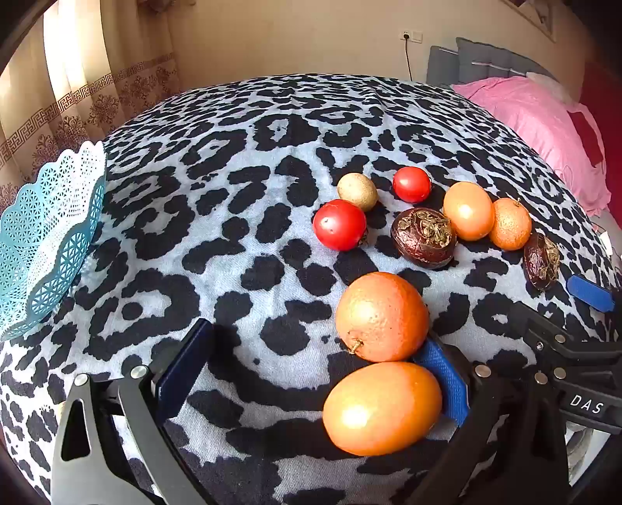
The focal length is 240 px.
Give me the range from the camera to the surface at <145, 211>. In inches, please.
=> Looks like 6.4 inches.
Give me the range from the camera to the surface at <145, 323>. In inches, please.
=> Looks like 4.3 inches.
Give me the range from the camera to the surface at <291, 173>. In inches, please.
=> Looks like 7.1 inches.
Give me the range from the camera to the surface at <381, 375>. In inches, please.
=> Looks like 2.9 inches.
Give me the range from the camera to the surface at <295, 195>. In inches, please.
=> Looks like 6.5 inches.
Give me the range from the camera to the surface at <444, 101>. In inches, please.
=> Looks like 12.6 inches.
